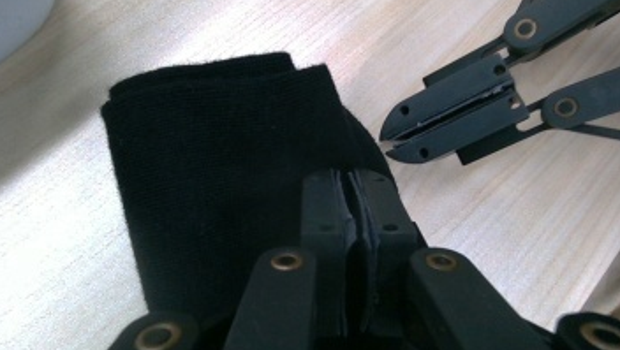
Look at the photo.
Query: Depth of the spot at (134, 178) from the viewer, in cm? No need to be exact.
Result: 11 cm
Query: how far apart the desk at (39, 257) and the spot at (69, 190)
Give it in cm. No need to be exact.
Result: 2 cm
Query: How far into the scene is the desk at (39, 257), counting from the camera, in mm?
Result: 107 mm
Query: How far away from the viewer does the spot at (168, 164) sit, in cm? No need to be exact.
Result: 10 cm
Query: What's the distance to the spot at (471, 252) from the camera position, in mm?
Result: 140 mm
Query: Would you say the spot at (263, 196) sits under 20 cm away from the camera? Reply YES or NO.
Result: YES
